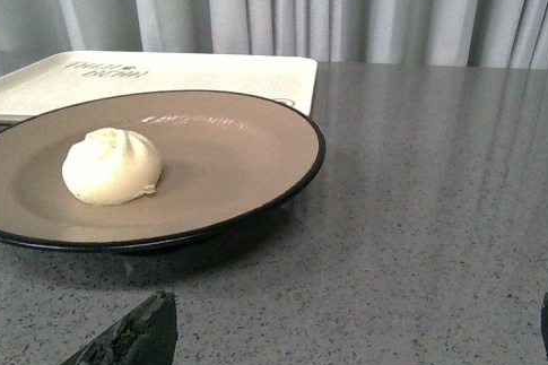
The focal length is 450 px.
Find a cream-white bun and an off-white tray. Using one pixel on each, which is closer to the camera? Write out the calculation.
Cream-white bun: pixel (113, 165), depth ~ 26.2 cm
Off-white tray: pixel (198, 76), depth ~ 60.9 cm
Compare the depths: 26.2 < 60.9
Answer: cream-white bun
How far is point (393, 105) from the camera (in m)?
0.528
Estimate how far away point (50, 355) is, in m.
0.205
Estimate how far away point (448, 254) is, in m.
0.277
